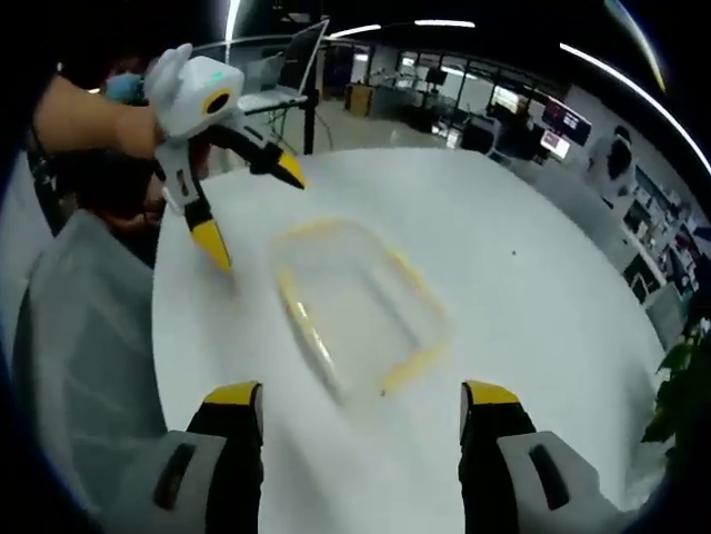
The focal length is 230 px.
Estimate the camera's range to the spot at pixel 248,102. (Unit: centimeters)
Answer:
48.7 cm from the camera.
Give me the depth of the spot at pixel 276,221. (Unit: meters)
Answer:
Its depth is about 0.357 m.
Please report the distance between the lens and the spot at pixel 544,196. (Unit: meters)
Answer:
I'd estimate 0.774 m.
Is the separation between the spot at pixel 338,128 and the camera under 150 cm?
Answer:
No
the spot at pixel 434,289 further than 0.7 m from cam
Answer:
No
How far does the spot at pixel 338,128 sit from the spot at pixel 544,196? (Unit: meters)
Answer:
approx 3.246 m
